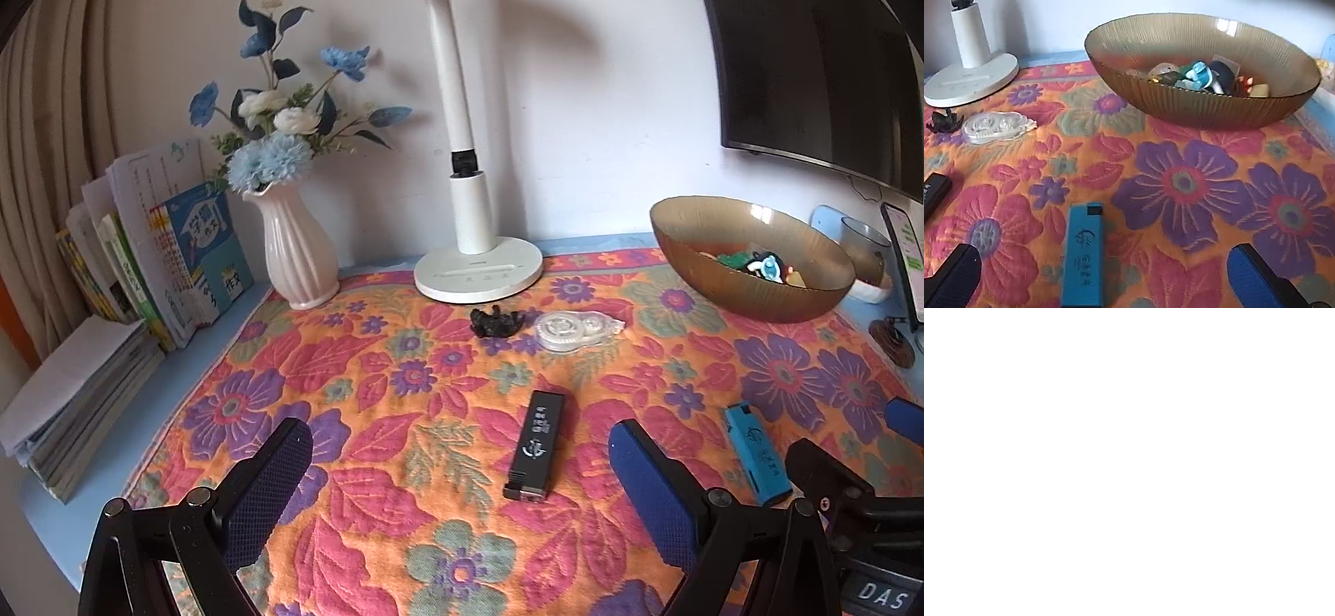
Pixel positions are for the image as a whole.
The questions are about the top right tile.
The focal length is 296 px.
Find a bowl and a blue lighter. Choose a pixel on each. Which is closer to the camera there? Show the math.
Bowl: pixel (1199, 105), depth ≈ 22.1 cm
Blue lighter: pixel (1083, 259), depth ≈ 17.3 cm
Comparison: 17.3 < 22.1
Closer: blue lighter
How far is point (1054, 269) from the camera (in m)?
0.18
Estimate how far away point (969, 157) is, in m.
0.28
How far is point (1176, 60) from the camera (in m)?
0.40
